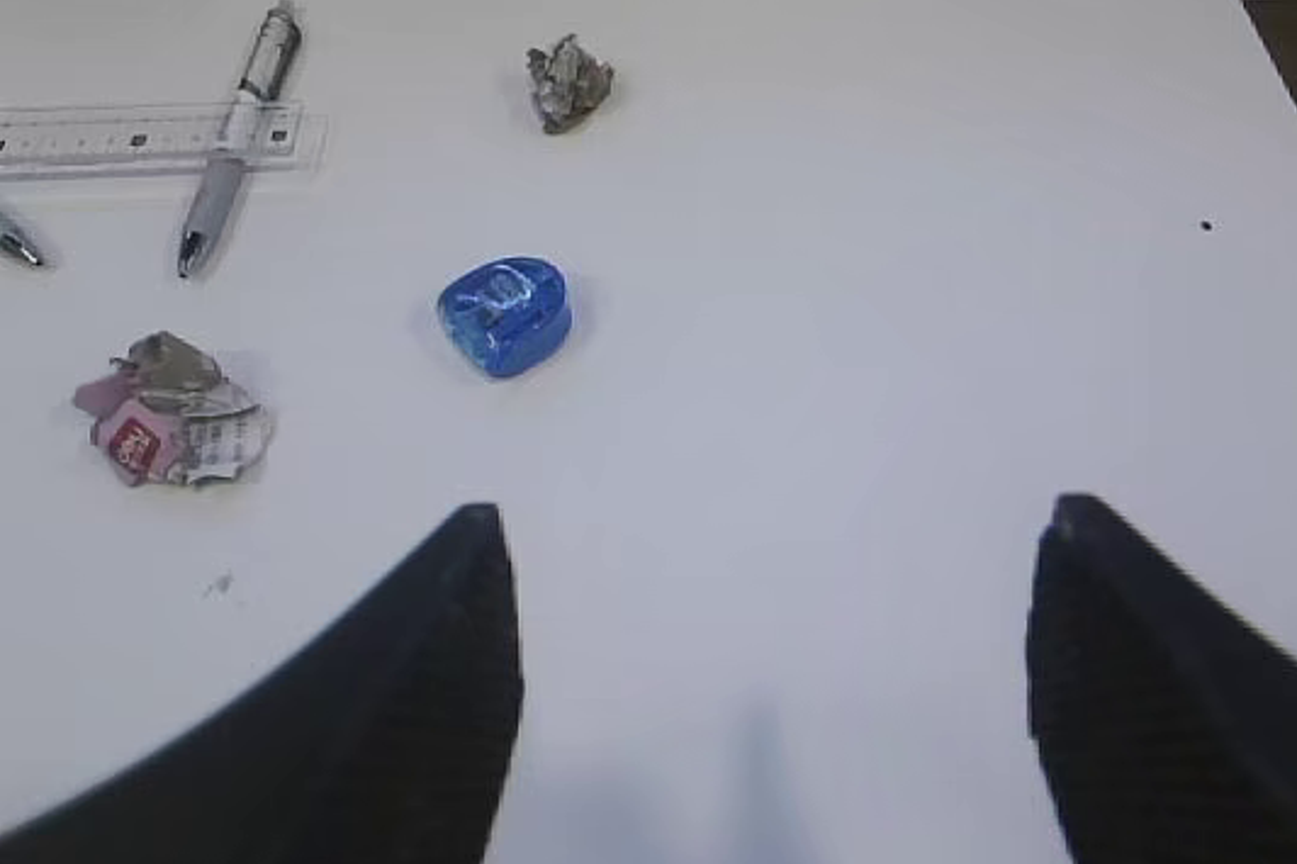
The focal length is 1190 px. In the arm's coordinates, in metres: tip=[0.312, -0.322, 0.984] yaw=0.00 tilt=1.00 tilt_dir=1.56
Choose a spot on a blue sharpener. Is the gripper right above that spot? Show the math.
Blue sharpener: at (502, 315)
Where the gripper would land: (736, 848)
Offset right in the picture ~ -0.077 m
Offset up in the picture ~ 0.158 m
Picture right, in the arm's axes = (cos(yaw), sin(yaw)) = (cos(0.00), sin(0.00)) = (1.000, 0.000)
Picture up, in the arm's axes = (-sin(yaw), cos(yaw)) = (0.000, 1.000)
Move = offset right * picture right + offset up * picture up = -0.077 * (1.000, 0.000) + 0.158 * (0.000, 1.000) = (-0.077, 0.158) m
Goal = tip + move = (0.312, -0.322) + (-0.077, 0.158) = (0.235, -0.164) m
Length of the move = sqrt((-0.077)**2 + 0.158**2) = 0.176 m
Lined up (within 0.02 m)? 0.176 >= 0.02, so no
